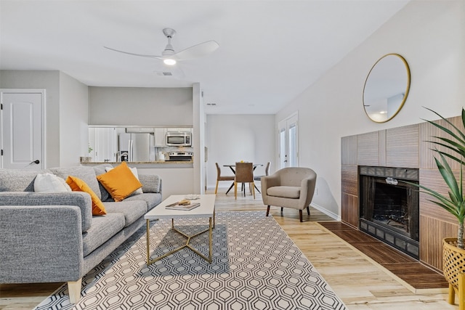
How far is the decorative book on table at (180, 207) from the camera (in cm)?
229.9
